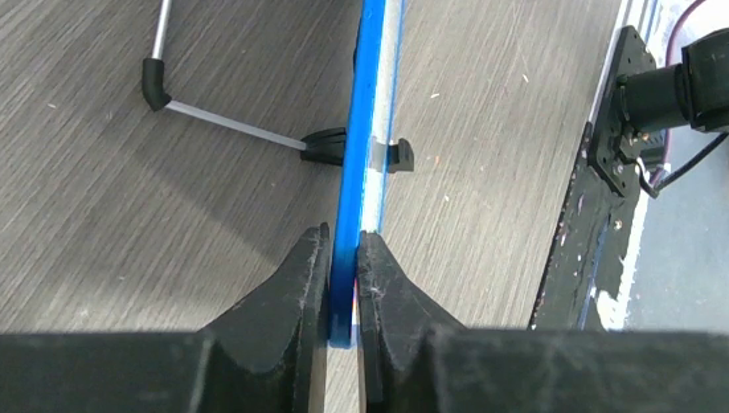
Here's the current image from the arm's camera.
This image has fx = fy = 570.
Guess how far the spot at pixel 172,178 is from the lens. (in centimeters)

28.9

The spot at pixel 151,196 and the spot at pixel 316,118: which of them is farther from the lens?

spot at pixel 316,118

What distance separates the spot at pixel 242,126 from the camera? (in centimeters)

31.6

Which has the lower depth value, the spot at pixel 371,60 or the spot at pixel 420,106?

spot at pixel 371,60

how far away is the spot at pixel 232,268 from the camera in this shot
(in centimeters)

30.6

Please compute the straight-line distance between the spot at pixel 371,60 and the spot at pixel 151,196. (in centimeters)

17.7

